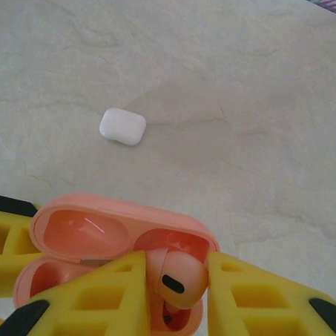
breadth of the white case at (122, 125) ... 0.059 m
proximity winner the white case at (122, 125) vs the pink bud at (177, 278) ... the pink bud
